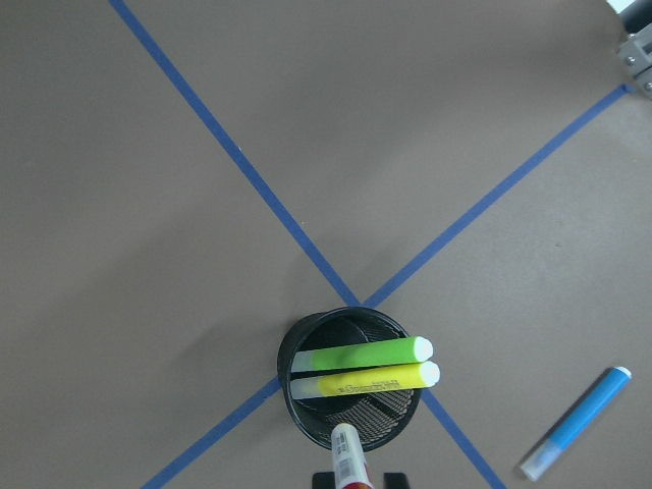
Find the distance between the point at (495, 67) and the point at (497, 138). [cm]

It comes to 7.0cm.

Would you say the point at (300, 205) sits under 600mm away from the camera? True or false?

true

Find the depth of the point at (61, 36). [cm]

Looks like 38.8cm.

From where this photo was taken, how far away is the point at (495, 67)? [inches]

The depth is 17.8in.

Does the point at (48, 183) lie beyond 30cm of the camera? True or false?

true

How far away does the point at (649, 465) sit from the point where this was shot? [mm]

Somewhere near 425mm.

